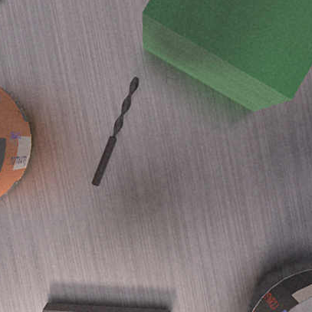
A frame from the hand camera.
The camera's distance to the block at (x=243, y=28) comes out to 15 cm.
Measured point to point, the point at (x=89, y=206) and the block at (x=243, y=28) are 11 cm apart.
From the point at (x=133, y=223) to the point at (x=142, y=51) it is 9 cm.
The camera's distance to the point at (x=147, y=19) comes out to 15 cm.
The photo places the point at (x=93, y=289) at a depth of 20 cm.
